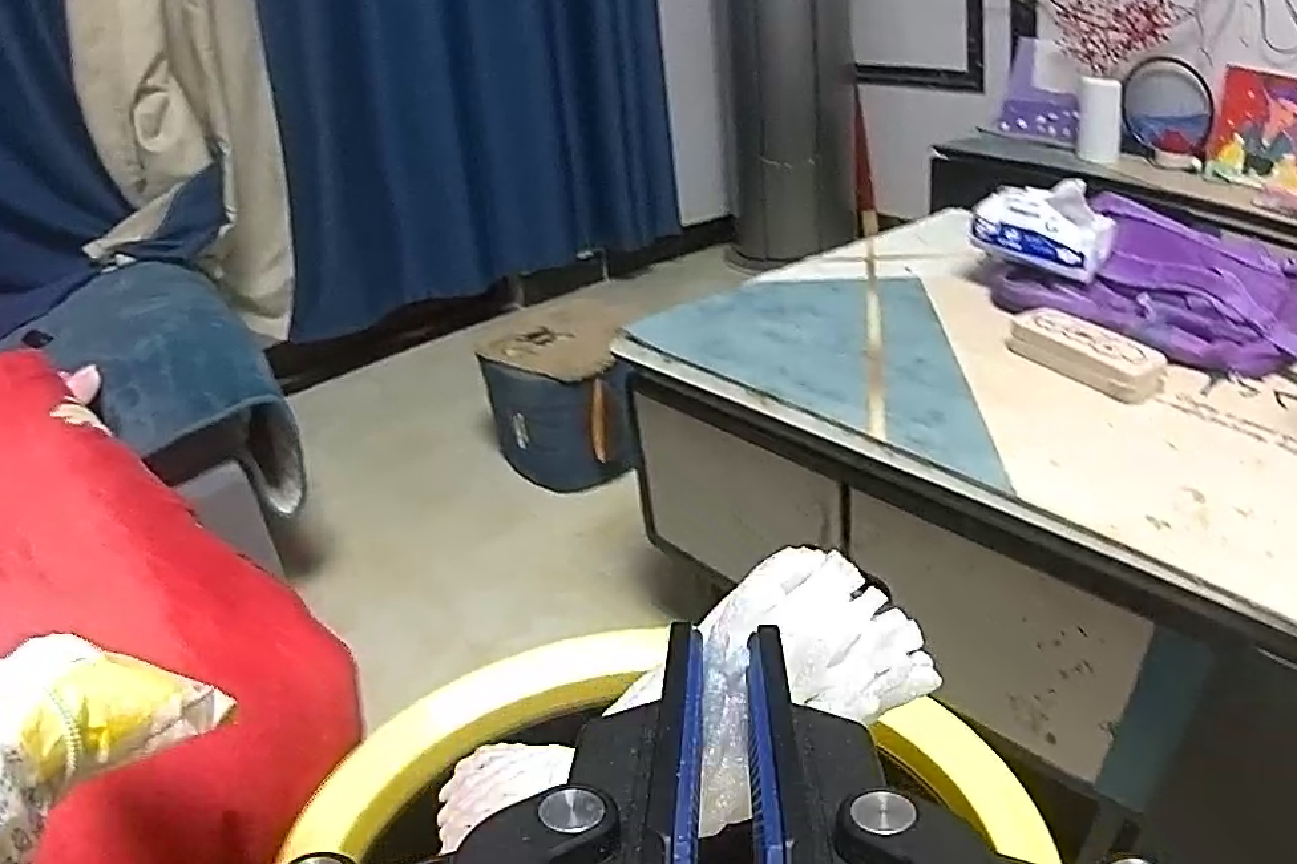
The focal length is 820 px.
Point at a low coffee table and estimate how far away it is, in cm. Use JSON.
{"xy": [1194, 481], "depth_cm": 55.7}
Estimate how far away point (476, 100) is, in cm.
186.5
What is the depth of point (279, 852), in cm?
24.3
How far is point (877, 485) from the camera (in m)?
0.667
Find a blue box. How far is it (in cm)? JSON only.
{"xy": [549, 402], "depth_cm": 131.2}
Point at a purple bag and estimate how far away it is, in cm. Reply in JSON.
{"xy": [1168, 279], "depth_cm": 79.4}
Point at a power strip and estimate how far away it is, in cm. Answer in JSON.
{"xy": [1089, 355], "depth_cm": 69.5}
